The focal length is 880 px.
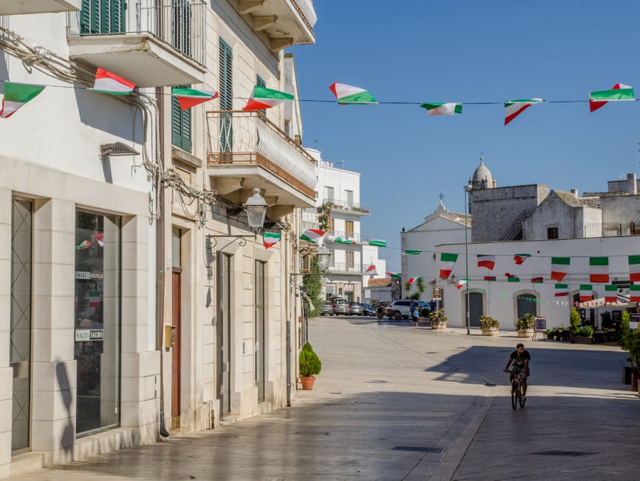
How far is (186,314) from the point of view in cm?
1372

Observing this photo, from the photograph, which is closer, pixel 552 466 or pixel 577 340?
pixel 552 466

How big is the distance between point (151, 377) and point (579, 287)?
43.3 meters

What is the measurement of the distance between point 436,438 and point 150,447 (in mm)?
4936

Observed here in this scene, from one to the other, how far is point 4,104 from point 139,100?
347cm

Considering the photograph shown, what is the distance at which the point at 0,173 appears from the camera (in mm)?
8479

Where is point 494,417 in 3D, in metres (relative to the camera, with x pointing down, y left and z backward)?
(3.56, -3.52, -17.72)

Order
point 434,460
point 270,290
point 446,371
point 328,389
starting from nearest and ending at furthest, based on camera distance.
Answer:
1. point 434,460
2. point 270,290
3. point 328,389
4. point 446,371

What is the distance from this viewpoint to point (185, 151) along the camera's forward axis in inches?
526

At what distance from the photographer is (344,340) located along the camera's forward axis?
1694 inches

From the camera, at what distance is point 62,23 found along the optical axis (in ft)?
32.1

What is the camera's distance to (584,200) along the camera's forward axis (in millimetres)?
62909

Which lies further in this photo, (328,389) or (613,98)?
(328,389)

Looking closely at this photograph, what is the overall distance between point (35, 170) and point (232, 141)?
258 inches

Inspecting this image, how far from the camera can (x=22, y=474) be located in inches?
345

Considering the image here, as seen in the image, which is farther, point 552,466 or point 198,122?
point 198,122

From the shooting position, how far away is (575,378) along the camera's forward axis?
1115 inches

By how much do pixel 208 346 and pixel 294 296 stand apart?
9124mm

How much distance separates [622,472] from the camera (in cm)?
1008

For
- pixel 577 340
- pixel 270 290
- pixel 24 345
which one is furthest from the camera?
pixel 577 340

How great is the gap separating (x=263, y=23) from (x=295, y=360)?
31.0ft

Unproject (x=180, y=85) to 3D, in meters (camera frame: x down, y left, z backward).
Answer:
(-2.20, 1.99, -12.58)

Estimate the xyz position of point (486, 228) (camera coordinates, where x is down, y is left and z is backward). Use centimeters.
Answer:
(-93, -1315, -6952)
